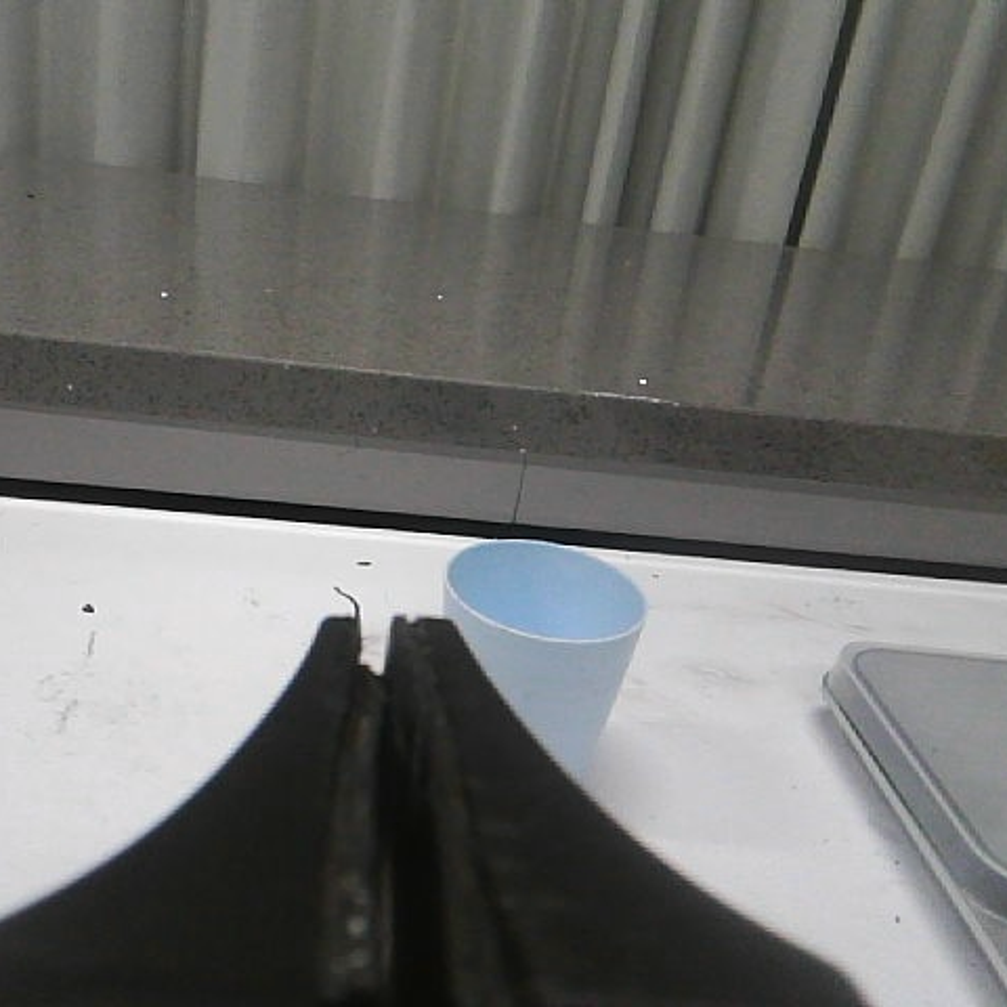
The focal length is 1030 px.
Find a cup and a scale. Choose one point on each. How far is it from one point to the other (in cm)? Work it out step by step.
Cup: at (548, 617), depth ≈ 42.1 cm
Scale: at (957, 735), depth ≈ 40.7 cm
Offset in the image plane ≈ 16.4 cm
Depth offset = 42.1 - 40.7 = 1.4 cm
Distance = √(offset in the image plane² + depth offset²) = √(16.4² + 1.4²) = 16.5 cm
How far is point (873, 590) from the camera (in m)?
0.603
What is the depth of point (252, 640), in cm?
47.8
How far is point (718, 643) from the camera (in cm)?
52.7
